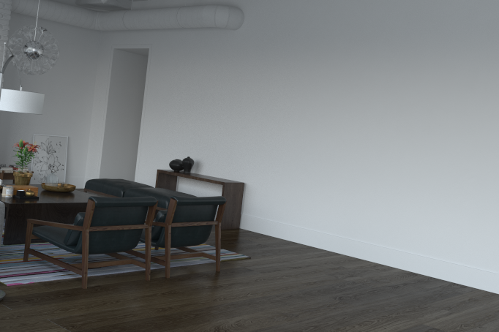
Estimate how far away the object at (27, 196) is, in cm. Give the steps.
Endpoints: (13, 196), (38, 199)
Real size ≈ 25.4 cm
Size in the image = √((38 - 13)² + (199 - 196)²) = 25 px
Focal length ≈ 650 px
Depth = focal length × real size / size in the image = 650 × 25.4 / 25 = 660.4 cm
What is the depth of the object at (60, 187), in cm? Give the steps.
Endpoints: (41, 186), (75, 188)
Real size ≈ 39.1 cm
Size in the image = √((75 - 41)² + (188 - 186)²) = 34 px
Depth = focal length × real size / size in the image = 650 × 39.1 / 34 = 747.5 cm
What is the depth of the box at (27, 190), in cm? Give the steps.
Endpoints: (13, 191), (37, 191)
Real size ≈ 25.0 cm
Size in the image = 37 - 13 = 24 px
Depth = focal length × real size / size in the image = 650 × 25.0 / 24 = 677.1 cm
